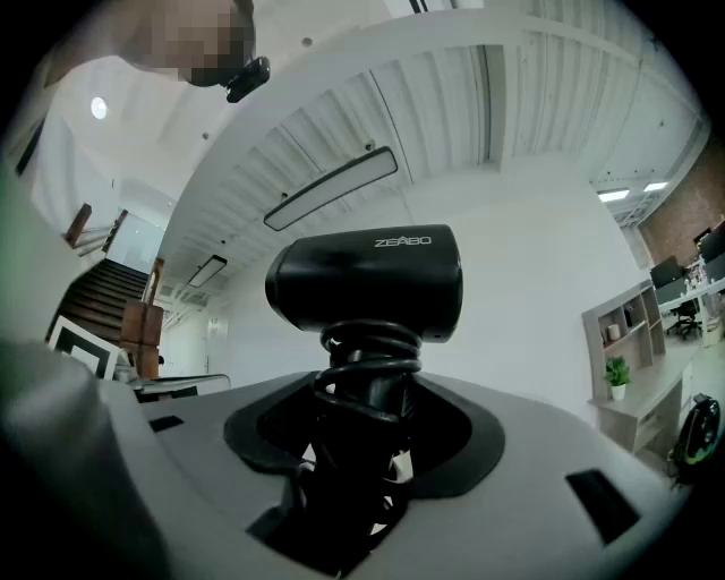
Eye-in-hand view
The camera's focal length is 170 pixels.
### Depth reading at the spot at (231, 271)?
I'd estimate 2.65 metres.

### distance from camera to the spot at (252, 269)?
It's about 2.46 metres away.

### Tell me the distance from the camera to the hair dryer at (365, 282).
Estimated at 0.09 metres.

